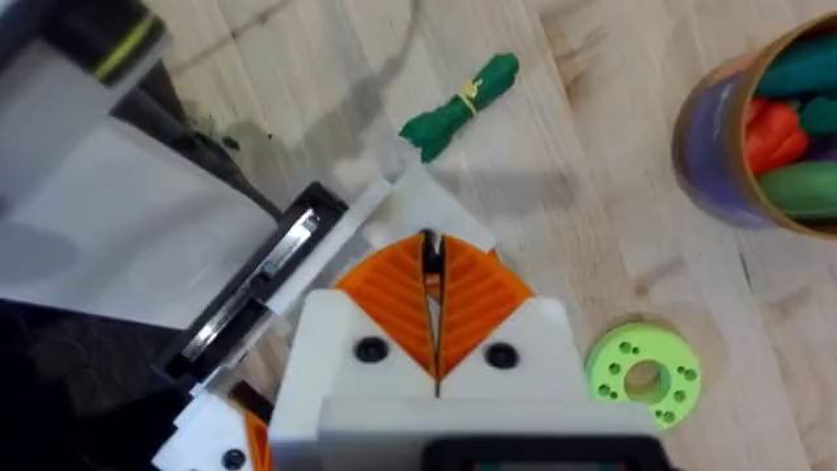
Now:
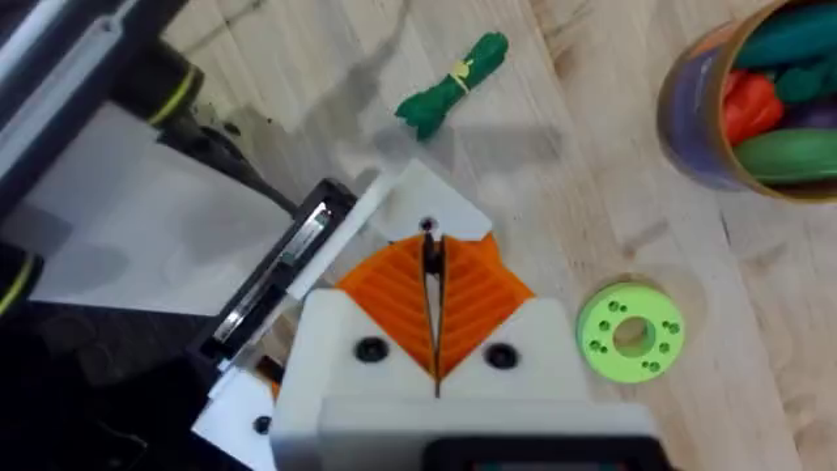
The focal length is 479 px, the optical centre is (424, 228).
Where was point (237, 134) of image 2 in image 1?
[236, 149]
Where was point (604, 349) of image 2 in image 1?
[614, 395]
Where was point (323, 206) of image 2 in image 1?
[312, 211]
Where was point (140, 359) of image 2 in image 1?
[128, 386]
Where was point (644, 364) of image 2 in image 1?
[657, 413]
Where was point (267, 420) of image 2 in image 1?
[237, 453]
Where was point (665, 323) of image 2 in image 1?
[680, 369]
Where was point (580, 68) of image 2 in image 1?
[592, 95]
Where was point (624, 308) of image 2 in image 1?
[636, 350]
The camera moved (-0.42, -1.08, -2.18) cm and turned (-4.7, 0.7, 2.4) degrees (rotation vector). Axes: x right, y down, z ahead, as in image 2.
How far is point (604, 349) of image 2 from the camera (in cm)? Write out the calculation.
Match in image 1: (614, 395)
Lens distortion: small
Without the rotation = (614, 395) rotated by (4.7, -0.7, -2.4) degrees = (609, 344)
Shift in x = 609 - 604 = 5 px, too small to triangulate
Depth by eye ≈ 41.9 cm
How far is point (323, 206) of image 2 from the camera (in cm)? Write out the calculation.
Match in image 1: (312, 211)
Lens distortion: small
Without the rotation = (312, 211) rotated by (4.7, -0.7, -2.4) degrees = (304, 176)
Shift in y = 176 - 206 = -30 px
Pixels from centre = 176 - 228 = -52 px
Depth = (focal length * move down - pixels from centre * move ahead) / shift = (479 * (-1.08) - (-52) * (-2.18)) / (-30) = (-517.32 - 113.36) / (-30) = -630.68 / (-30) = 21.0 cm
